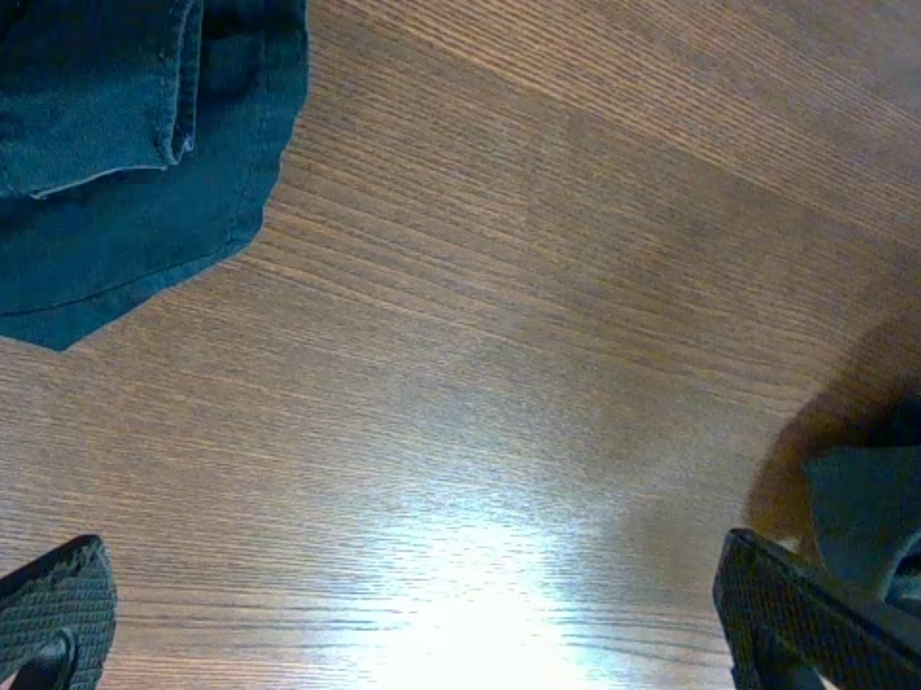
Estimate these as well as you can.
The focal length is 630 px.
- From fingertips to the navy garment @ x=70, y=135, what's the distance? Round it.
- 10 cm
